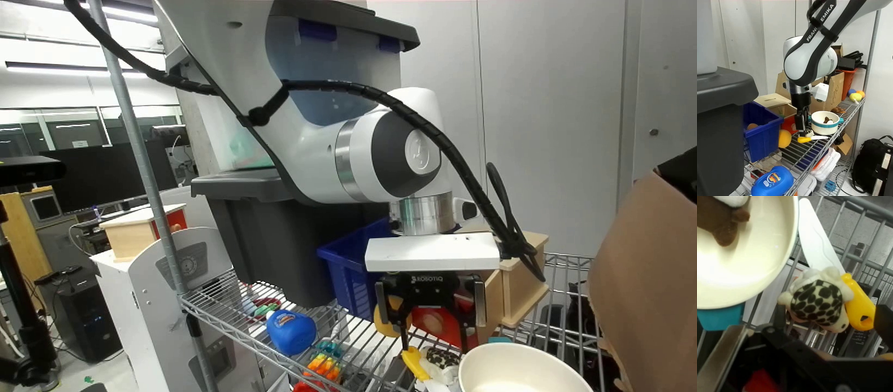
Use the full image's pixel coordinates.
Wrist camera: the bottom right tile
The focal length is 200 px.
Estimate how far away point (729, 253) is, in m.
0.182
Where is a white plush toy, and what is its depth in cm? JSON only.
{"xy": [816, 300], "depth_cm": 16.5}
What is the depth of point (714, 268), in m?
0.185
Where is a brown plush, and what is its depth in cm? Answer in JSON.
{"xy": [709, 217], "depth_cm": 15.0}
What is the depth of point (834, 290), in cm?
16.4
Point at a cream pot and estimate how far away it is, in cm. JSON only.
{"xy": [764, 264], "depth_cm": 17.8}
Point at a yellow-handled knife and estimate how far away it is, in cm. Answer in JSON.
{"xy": [859, 306], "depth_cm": 18.1}
